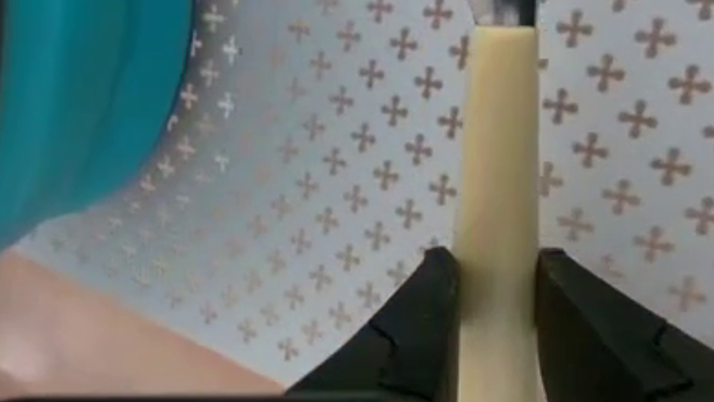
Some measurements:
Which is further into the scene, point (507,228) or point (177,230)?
point (177,230)

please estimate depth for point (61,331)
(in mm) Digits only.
514

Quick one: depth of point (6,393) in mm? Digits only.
582

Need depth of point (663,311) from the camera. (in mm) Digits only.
112

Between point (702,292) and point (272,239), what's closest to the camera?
point (702,292)

